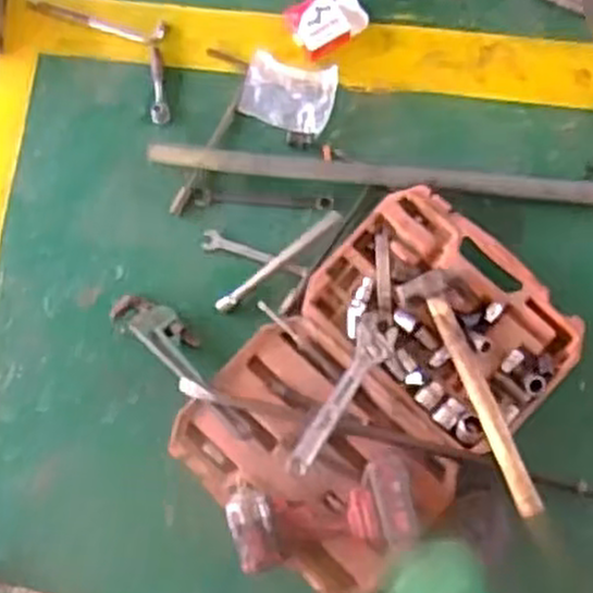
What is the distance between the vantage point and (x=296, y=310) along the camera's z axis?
4.334 ft

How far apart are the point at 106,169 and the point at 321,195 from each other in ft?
1.206

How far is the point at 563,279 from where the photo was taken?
53.65 inches

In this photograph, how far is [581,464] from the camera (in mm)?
1270

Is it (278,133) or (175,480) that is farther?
(278,133)

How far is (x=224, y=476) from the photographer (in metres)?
1.258

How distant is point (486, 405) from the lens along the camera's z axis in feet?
4.015

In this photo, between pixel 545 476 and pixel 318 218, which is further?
pixel 318 218

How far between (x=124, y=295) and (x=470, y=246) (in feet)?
1.800

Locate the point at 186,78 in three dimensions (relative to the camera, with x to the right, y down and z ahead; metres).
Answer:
(-0.185, -0.368, 1.471)

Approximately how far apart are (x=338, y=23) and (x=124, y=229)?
0.498m

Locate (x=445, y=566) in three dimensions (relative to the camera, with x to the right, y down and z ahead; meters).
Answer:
(0.191, 0.347, 1.064)

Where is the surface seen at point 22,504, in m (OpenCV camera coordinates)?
(-0.420, 0.319, 1.304)

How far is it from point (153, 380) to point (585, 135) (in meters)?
0.828

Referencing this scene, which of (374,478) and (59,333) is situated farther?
(59,333)

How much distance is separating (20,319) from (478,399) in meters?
0.731

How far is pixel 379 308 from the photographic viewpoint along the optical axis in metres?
1.300

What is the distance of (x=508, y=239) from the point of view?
54.46 inches

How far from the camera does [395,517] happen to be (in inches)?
46.96

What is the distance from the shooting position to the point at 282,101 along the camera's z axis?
1.423 m

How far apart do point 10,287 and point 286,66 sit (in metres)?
0.573
